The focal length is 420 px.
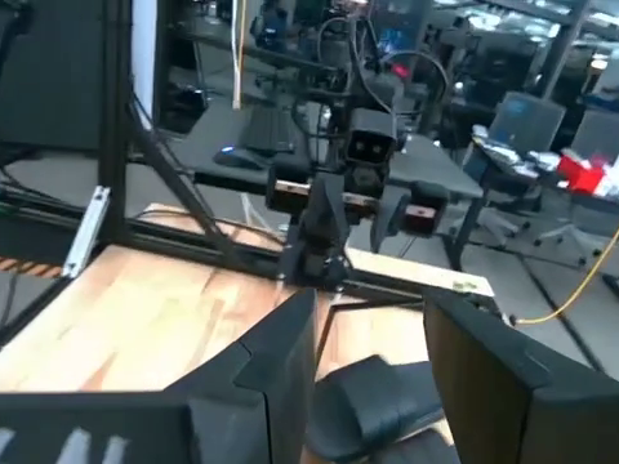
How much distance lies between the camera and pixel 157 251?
0.770 metres

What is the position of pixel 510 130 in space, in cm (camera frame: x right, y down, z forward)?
(161.7, -81.6, 325.2)

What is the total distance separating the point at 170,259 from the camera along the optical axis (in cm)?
76.2

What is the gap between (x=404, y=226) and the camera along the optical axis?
0.446 meters

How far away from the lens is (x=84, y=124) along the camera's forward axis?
9.883 feet

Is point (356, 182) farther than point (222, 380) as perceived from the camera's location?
Yes

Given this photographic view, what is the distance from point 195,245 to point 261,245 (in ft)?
0.438

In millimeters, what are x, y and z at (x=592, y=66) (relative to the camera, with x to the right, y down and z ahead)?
(2352, -1380, 3289)

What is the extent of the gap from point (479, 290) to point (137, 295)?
2.208 feet

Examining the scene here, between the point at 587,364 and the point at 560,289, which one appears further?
the point at 560,289

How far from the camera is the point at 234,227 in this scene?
3.016 feet

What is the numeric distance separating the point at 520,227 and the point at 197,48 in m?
3.159

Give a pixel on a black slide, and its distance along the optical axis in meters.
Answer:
[381, 392], 0.446 meters

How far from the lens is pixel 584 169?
2.192 m

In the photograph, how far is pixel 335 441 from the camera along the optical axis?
41.7 cm

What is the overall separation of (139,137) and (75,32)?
2692 mm

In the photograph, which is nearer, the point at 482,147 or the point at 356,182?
the point at 356,182

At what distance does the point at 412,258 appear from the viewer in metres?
2.802
